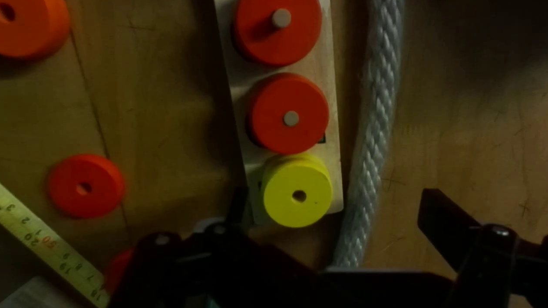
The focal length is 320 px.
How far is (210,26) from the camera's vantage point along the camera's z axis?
0.160 metres

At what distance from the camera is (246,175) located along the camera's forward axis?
0.580 ft

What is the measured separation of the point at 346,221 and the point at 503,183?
0.107 m

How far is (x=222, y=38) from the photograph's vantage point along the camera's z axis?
5.93 inches

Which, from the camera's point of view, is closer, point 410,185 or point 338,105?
point 338,105

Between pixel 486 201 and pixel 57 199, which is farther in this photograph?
pixel 486 201

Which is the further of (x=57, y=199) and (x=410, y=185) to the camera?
(x=410, y=185)

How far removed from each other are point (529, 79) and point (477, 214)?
90 mm

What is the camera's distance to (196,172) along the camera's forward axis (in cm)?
18.5

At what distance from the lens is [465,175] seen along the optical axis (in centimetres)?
20.1

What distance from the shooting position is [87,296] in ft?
0.632

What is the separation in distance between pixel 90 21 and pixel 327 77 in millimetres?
118

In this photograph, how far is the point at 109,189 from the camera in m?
0.175

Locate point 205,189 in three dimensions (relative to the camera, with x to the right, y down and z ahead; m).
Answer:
(-0.041, 0.021, 0.189)

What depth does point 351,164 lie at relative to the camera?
0.610ft

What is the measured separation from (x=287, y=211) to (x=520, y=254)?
95mm

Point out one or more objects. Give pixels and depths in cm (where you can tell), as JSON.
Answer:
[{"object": "holder", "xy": [323, 70], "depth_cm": 15.9}, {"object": "grey rope", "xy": [374, 142]}]

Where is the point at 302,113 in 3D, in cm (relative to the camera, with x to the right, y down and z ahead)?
(1.3, -1.8, 14.6)
